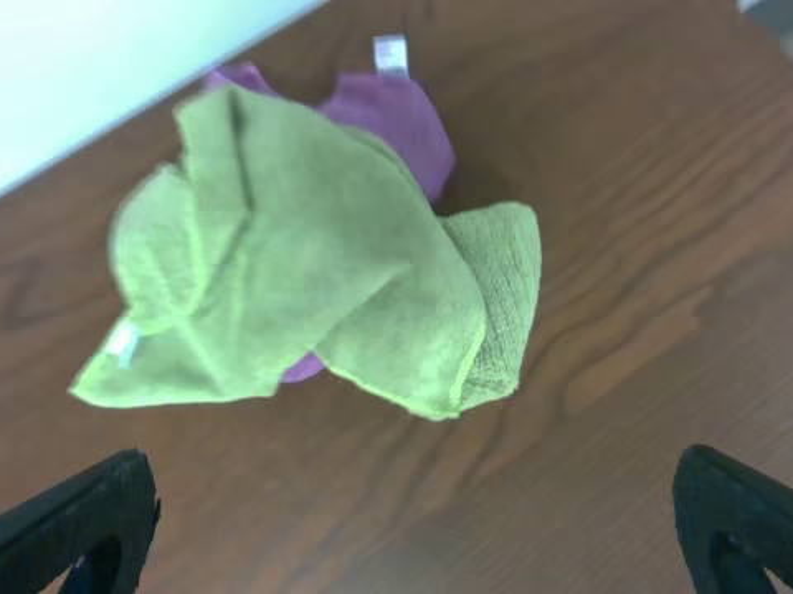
Input: Is the closest approach of the TCP's axis to the white tag seen at (389,55) within 3 centimetres?
[A] Yes [B] No
Output: B
Input: how far ahead along the gripper direction is the green cloth seen at (296,266)
[A] 17.7 centimetres [B] 8.2 centimetres
Output: A
Input: Left or right of the claw is the green cloth seen at (296,266)?
[A] left [B] right
Output: A
Input: What left/right and up/down correction puts the purple cloth seen at (395,122) dead ahead of the jaws?
[A] left: 0.8 centimetres, up: 2.8 centimetres [B] left: 0.8 centimetres, down: 2.8 centimetres
Output: A
Input: how far in front of the tool tip is the purple cloth seen at (395,122), along the approach
[A] 3.1 centimetres [B] 13.8 centimetres [C] 29.2 centimetres [D] 6.5 centimetres
Output: C
